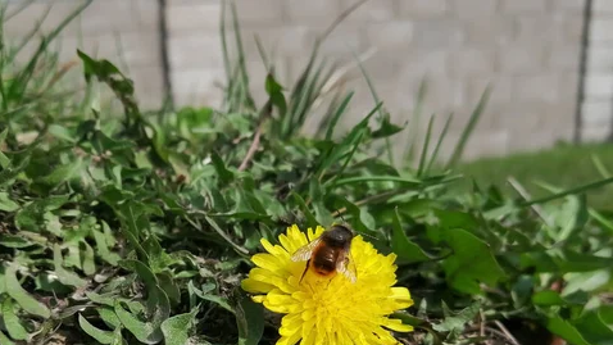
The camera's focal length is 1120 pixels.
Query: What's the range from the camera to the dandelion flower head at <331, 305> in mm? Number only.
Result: 285
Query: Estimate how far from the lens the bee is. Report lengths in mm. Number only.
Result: 282
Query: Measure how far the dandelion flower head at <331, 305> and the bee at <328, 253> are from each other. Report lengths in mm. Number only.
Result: 14
